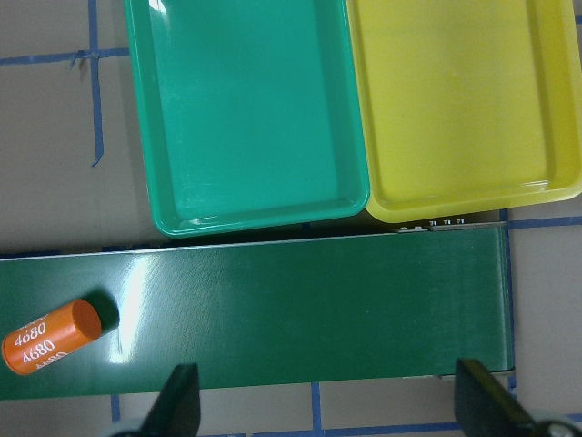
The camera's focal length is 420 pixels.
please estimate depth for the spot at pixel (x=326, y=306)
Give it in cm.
44 cm

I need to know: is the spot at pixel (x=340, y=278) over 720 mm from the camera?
no

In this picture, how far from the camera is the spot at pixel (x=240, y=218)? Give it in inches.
19 in

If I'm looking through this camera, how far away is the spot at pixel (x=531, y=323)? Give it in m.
0.51 m

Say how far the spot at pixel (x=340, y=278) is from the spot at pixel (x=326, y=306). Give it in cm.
3 cm

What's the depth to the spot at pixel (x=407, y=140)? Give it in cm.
50 cm

